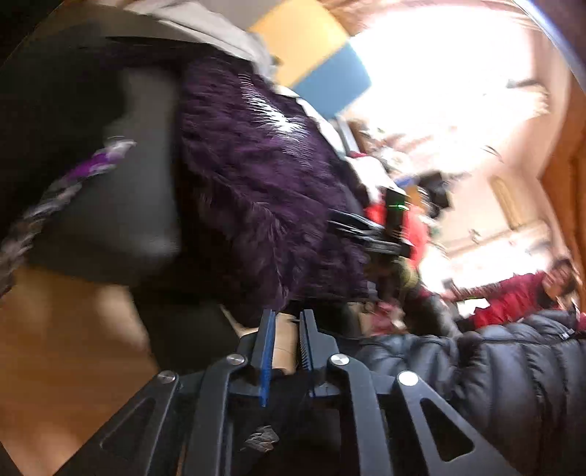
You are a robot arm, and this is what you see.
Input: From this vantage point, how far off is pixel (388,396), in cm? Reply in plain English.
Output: In camera coordinates, pixel (388,396) has a depth of 6.3 centimetres.
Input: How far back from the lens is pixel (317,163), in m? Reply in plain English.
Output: Looking through the camera, pixel (317,163) is about 0.485 metres away.
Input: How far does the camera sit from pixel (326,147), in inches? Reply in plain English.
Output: From the lens, pixel (326,147) is about 23.6 inches away.
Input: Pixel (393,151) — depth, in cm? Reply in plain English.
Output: The depth of pixel (393,151) is 161.0 centimetres.
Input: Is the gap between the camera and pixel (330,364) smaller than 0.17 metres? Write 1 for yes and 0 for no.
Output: 1
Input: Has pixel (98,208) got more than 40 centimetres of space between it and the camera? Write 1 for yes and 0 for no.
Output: 0
